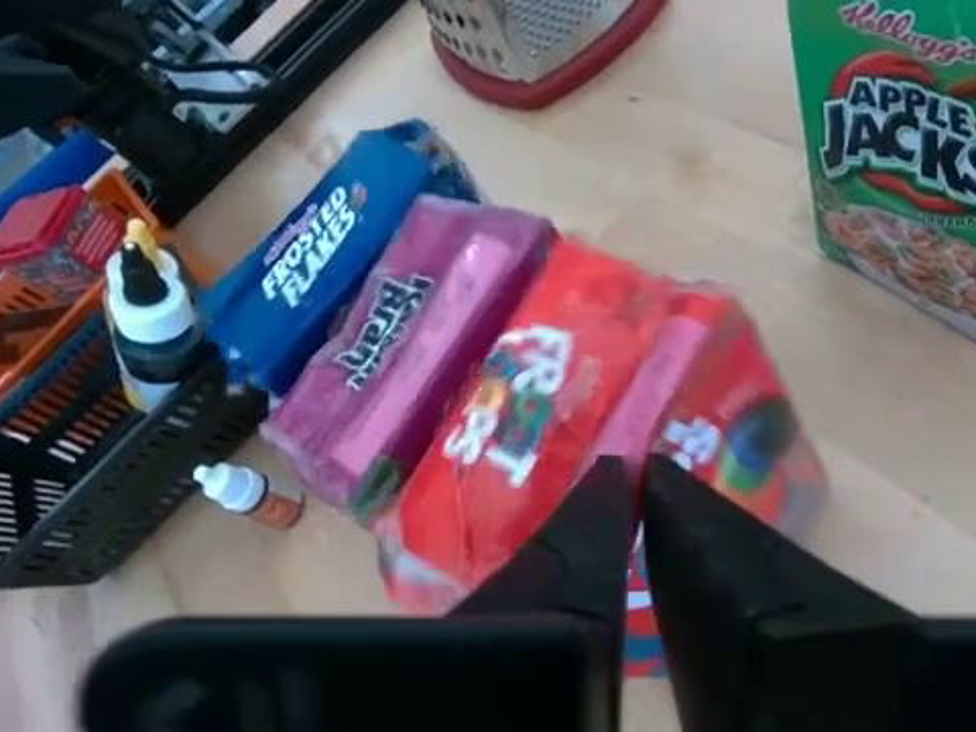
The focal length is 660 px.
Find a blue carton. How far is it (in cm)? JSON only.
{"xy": [275, 303], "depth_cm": 15.5}
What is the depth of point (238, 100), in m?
0.462
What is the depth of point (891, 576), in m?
0.189
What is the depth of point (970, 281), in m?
0.187
